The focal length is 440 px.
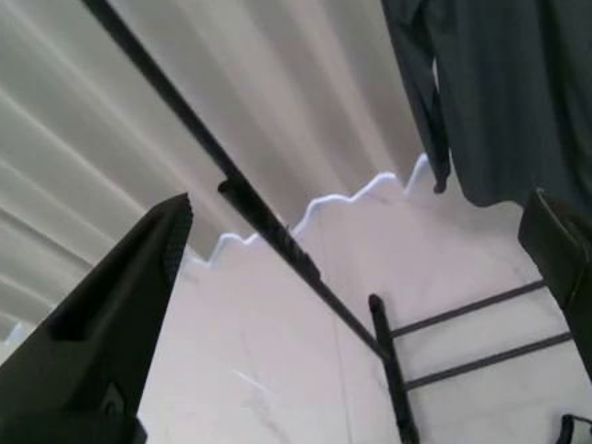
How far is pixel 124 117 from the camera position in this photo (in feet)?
3.96

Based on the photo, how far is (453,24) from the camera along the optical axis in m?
0.56

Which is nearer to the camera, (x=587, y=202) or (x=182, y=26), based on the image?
(x=587, y=202)

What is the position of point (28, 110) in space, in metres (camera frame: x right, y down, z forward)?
(-0.682, -0.286, 1.138)

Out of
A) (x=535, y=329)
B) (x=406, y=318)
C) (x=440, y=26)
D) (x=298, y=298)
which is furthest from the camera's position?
(x=298, y=298)

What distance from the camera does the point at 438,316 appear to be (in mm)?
1112

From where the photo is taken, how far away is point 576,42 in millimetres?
460

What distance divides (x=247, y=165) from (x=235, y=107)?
0.664ft

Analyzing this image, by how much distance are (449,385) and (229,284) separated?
81.2 cm

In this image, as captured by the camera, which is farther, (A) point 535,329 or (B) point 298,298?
(B) point 298,298

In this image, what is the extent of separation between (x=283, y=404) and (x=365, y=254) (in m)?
0.49

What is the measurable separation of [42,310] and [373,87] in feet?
5.12

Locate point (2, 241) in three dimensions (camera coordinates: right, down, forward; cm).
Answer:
(-96.8, 6.4, 147.7)

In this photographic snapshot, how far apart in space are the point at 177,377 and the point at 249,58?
99.3 centimetres

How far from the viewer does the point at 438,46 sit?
60.4cm

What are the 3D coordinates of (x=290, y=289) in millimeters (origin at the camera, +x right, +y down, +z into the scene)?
(-13, 218, 1399)

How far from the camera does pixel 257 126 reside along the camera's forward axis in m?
1.29

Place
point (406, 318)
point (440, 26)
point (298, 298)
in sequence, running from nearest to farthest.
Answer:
point (440, 26) < point (406, 318) < point (298, 298)

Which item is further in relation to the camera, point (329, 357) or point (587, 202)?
point (329, 357)

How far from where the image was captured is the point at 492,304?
3.520ft

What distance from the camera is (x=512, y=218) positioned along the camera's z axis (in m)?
1.17

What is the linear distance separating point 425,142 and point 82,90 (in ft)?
2.92

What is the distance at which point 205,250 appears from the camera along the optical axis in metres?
1.61
